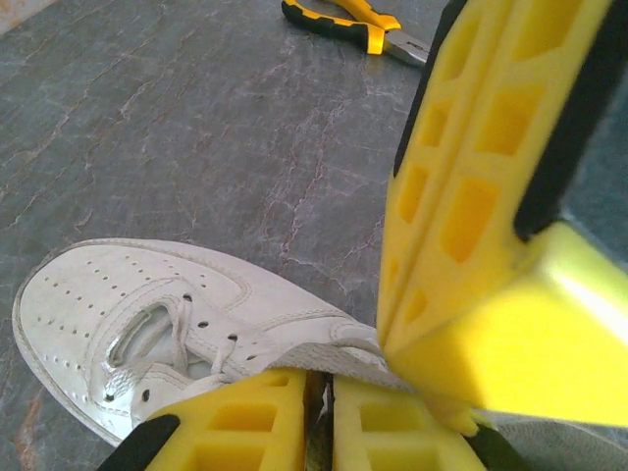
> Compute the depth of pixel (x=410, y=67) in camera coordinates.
30.0 centimetres from the camera.
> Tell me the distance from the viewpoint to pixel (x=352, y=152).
26.2 centimetres from the camera.
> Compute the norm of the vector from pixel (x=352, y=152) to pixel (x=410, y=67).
Somewhere around 9.8 centimetres.
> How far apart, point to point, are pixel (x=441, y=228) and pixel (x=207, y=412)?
approx 5.3 centimetres
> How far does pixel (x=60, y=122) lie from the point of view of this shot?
27.9 centimetres.
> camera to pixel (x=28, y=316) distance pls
Approximately 15.8 centimetres.
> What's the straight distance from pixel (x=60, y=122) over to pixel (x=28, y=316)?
Best guess: 18.0 centimetres.
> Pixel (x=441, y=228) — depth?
5.2 centimetres from the camera.
